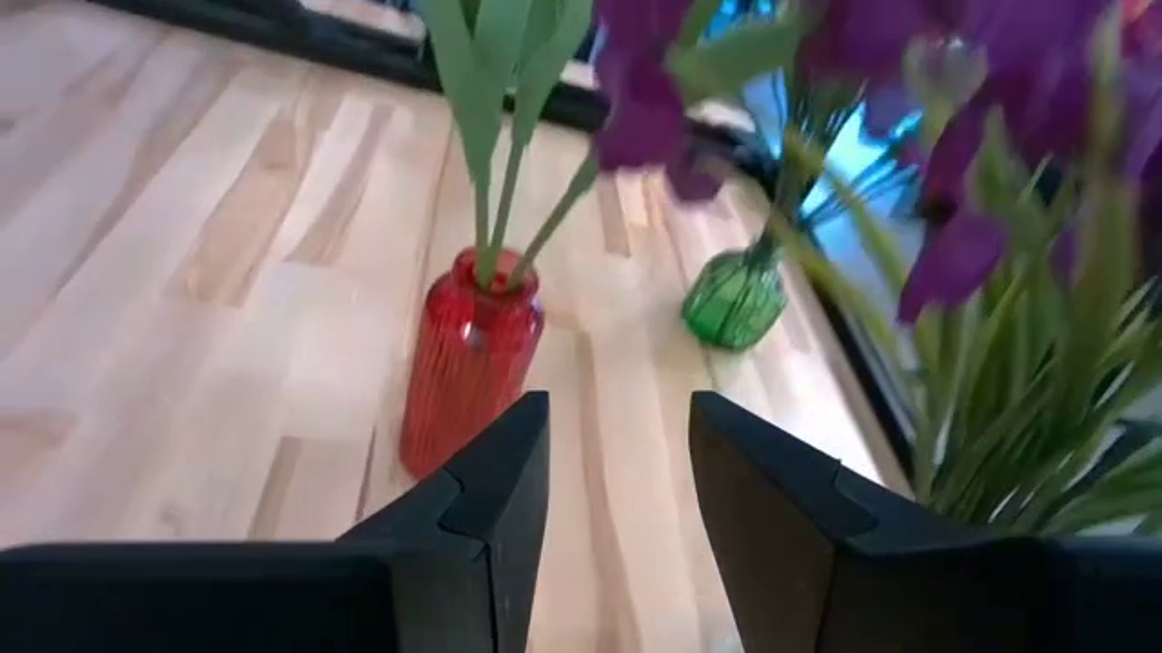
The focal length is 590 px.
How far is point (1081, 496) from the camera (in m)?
0.134
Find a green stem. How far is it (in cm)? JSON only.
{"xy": [583, 180], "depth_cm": 18.9}
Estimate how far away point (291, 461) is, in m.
0.293
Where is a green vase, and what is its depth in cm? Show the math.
Pixel: (736, 300)
Endpoints: (709, 262), (773, 326)
Size in the image = √((773 − 709)² + (326 − 262)²) = 91 px
Actual size ≈ 6.8 cm
Depth = focal length × actual size ÷ size in the image = 590 × 6.8 ÷ 91 = 44.1 cm
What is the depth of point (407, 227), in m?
0.442
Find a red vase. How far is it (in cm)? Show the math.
Pixel: (482, 325)
Endpoints: (413, 356), (524, 374)
Size in the image = √((524 − 413)² + (374 − 356)²) = 112 px
Actual size ≈ 4.9 cm
Depth = focal length × actual size ÷ size in the image = 590 × 4.9 ÷ 112 = 25.8 cm
